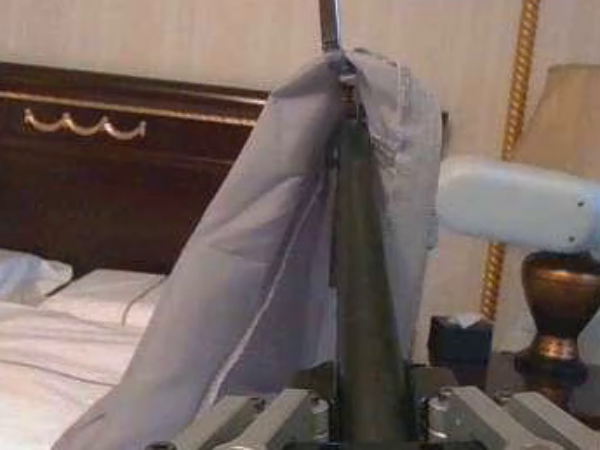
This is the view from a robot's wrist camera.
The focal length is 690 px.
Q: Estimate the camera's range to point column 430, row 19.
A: 185.7 cm from the camera.
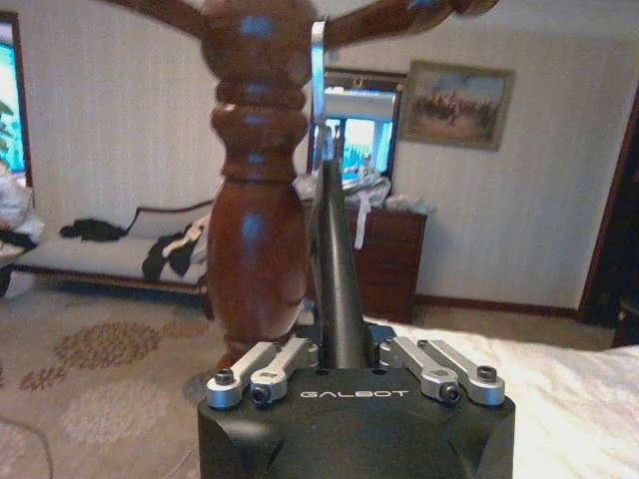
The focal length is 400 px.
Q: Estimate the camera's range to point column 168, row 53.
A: 313.8 cm from the camera.
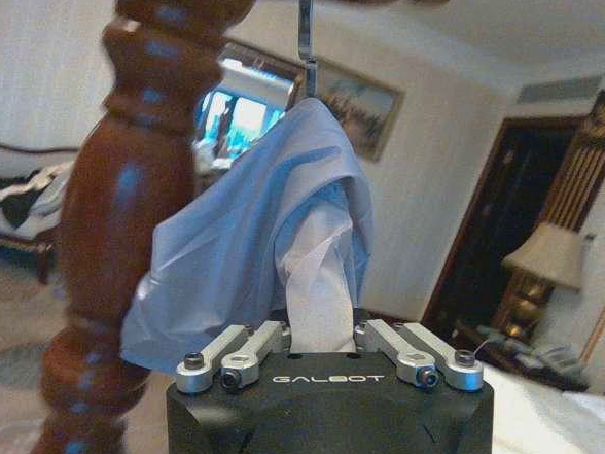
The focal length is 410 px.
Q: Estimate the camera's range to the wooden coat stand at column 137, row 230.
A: 24.6 cm from the camera.
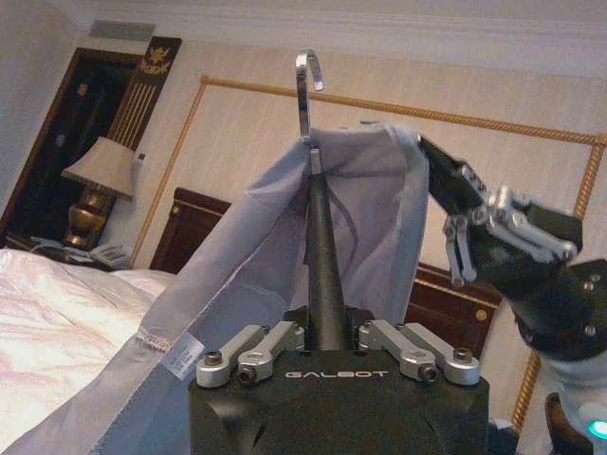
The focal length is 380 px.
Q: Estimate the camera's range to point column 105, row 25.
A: 318.1 cm from the camera.
